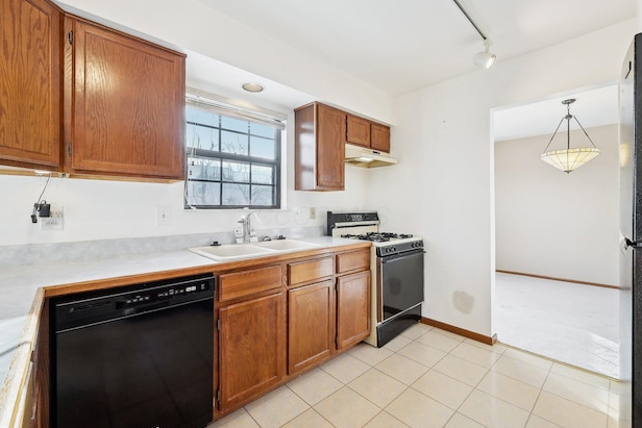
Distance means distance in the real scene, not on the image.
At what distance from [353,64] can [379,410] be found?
9.06 feet

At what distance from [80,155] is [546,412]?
10.2ft

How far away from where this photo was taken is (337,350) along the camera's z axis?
7.80 feet

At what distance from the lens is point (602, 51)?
82.6 inches

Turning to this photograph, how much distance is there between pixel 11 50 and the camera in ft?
4.08

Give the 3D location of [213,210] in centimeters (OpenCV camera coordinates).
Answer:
(-87, -3, 230)

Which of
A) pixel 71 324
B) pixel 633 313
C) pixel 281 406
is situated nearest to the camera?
pixel 633 313

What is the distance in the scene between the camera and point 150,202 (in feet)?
6.55

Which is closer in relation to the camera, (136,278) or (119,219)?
(136,278)

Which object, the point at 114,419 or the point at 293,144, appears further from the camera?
the point at 293,144

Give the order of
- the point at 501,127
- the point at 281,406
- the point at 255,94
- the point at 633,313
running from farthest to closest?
the point at 501,127, the point at 255,94, the point at 281,406, the point at 633,313

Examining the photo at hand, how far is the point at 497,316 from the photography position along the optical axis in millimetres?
3358

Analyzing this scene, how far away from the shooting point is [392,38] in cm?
224

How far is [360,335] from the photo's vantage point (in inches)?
101

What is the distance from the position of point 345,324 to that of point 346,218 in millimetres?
1145

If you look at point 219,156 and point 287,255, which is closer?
point 287,255

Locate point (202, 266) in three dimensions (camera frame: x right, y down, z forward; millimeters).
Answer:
(-652, 287, 1578)

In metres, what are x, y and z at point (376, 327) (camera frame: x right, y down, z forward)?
(0.51, 1.04, 2.63)

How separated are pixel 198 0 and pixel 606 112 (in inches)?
200

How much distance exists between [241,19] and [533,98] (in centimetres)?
243

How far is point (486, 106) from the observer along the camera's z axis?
2.69 m

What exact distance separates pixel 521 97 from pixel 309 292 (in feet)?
8.09

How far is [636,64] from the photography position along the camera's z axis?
96 centimetres
